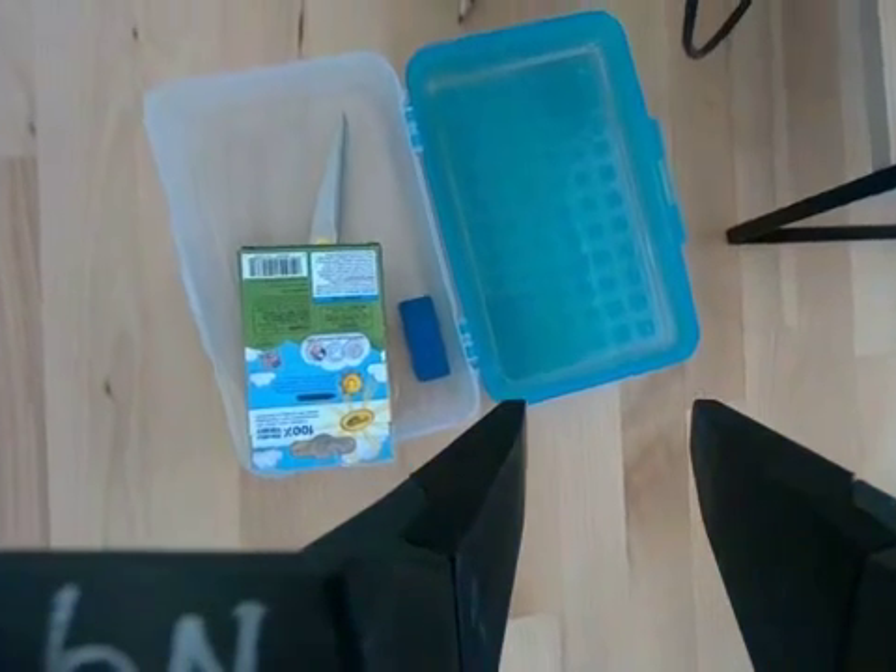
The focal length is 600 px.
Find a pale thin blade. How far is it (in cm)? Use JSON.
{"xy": [329, 178], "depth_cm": 35.7}
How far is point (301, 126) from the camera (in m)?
0.35
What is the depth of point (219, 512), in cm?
33.9
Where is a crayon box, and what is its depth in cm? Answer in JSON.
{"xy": [316, 355], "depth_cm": 31.4}
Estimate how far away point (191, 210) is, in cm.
33.8
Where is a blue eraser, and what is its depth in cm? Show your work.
Position in the image: (424, 340)
Opposite edges: (414, 299), (434, 379)
Span in the image = √((434 − 414)² + (379 − 299)²) = 82 px
True span ≈ 4.9 cm
Distance from the camera = focal length × true span / span in the image = 600 × 4.9 / 82 = 35.9 cm
